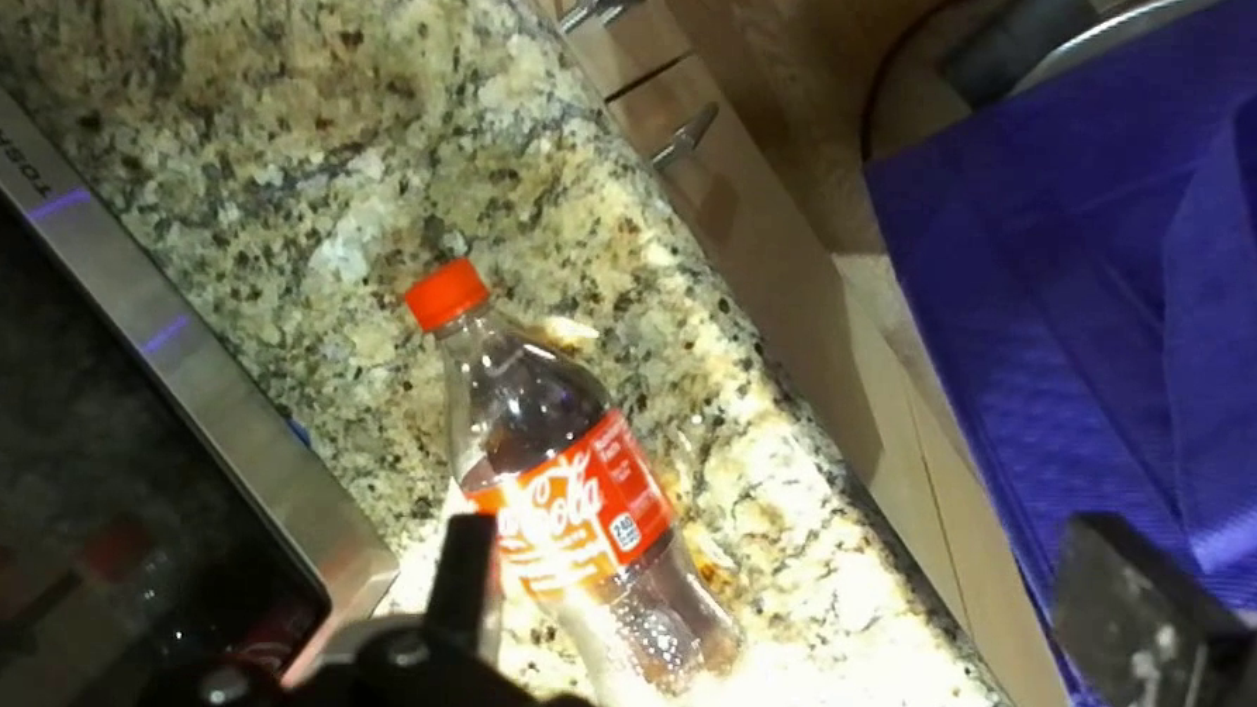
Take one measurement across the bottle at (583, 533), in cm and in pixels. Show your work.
Physical size ≈ 19.6 cm
Endpoints: (443, 266), (666, 690)
Apparent size = √((666 - 443)² + (690 - 266)²) = 479 px
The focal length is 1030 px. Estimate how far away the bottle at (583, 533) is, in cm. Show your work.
Distance from the camera = focal length × physical size / apparent size = 1030 × 19.6 / 479 = 42.1 cm
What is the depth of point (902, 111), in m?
1.163
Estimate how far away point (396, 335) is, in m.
0.451
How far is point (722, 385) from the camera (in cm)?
43.3
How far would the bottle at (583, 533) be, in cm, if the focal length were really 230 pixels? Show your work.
Distance from the camera = focal length × physical size / apparent size = 230 × 19.6 / 479 = 9.4 cm
